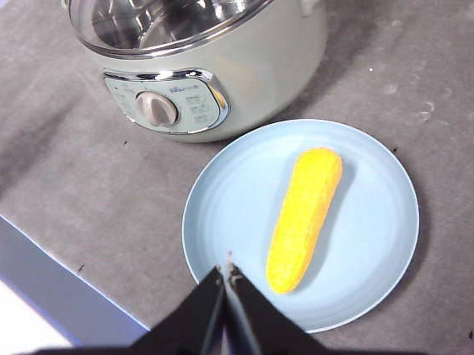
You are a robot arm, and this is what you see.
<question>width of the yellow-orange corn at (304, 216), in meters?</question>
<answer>0.038 meters</answer>
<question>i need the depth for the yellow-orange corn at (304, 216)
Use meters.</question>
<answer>0.307 meters</answer>
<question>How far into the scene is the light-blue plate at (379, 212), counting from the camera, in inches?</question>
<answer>12.8 inches</answer>
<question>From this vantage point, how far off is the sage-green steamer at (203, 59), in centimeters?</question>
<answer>31.0 centimeters</answer>
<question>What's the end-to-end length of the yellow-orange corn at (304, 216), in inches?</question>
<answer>5.1 inches</answer>
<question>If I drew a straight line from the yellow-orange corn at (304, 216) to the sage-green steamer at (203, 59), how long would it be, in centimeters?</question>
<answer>15.1 centimeters</answer>
